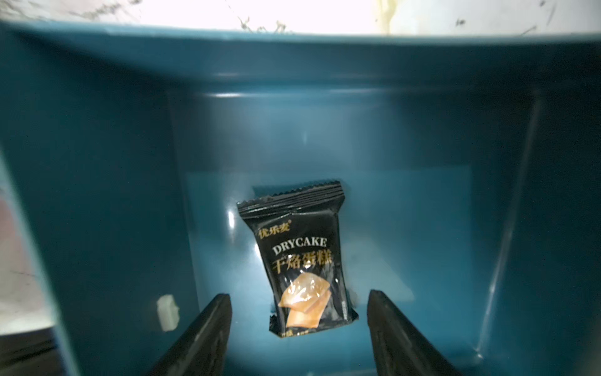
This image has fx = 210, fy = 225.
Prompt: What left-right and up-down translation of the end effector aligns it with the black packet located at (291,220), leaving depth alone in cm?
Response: left by 0.4, then up by 2.5

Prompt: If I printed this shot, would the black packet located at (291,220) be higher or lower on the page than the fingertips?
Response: higher

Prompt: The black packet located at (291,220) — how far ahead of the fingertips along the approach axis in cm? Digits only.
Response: 2.5

